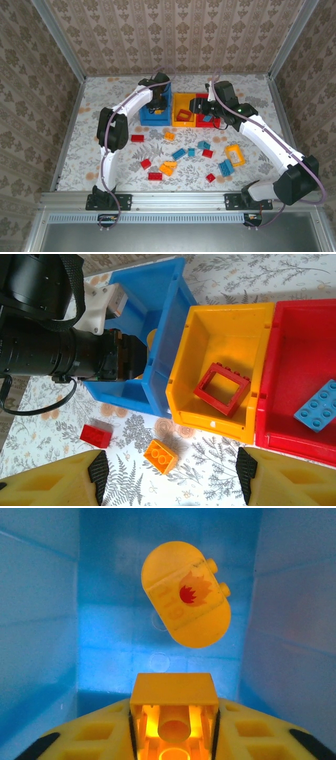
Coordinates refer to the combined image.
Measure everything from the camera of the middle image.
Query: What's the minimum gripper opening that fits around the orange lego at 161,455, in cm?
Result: Best guess: 5.2 centimetres.
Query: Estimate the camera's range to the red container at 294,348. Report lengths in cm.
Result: It's 30.0 centimetres away.
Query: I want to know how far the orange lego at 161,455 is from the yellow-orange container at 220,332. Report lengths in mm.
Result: Roughly 224 millimetres.
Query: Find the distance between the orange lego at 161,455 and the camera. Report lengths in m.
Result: Somewhere near 0.316 metres.
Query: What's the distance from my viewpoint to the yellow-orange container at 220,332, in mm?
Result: Somewhere near 351 millimetres.
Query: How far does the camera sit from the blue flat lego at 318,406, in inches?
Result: The depth is 9.7 inches.
